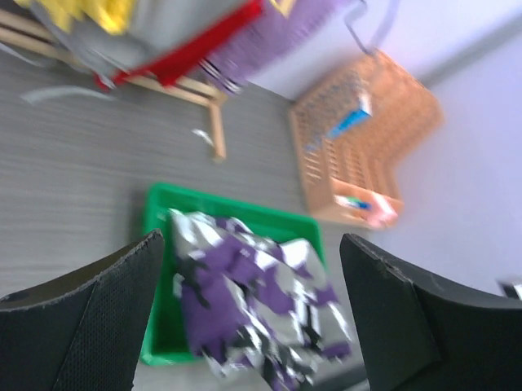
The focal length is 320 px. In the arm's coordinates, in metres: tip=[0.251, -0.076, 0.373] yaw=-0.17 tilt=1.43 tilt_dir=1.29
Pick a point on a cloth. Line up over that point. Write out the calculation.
Cloth: at (289, 305)
Going straight down, the gripper lands at: (78, 324)
Error right in the image ≈ 0.278 m
Error up in the image ≈ 0.043 m
Image right, in the arm's axes = (cos(yaw), sin(yaw)) = (cos(-0.17), sin(-0.17)) = (0.986, -0.169)
Image up, in the arm's axes = (-sin(yaw), cos(yaw)) = (0.169, 0.986)
Move = error right * image right + error up * image up = 0.278 * (0.986, -0.169) + 0.043 * (0.169, 0.986) = (0.281, -0.005) m
Target = tip + move = (0.251, -0.076) + (0.281, -0.005) = (0.532, -0.081) m
Distance to move = sqrt(0.281^2 + (-0.005)^2) = 0.281 m
Lined up before the move (within 0.02 m)? 0.281 >= 0.02, so no
